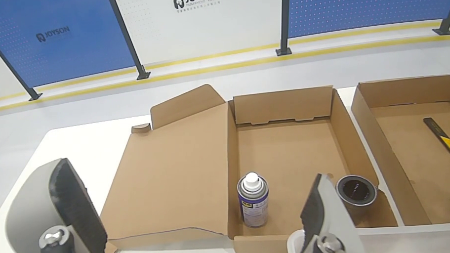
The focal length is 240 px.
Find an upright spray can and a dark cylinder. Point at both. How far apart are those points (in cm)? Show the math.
Upright spray can: at (254, 202), depth ≈ 32.9 cm
Dark cylinder: at (356, 192), depth ≈ 33.0 cm
Gap in the image plane ≈ 14.8 cm
Depth gap = 33.0 - 32.9 = 0.1 cm
Distance = √(gap in the image plane² + depth gap²) = √(14.8² + 0.1²) = 14.8 cm
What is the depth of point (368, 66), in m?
1.830
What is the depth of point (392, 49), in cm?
191.2
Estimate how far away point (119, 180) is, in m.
0.520
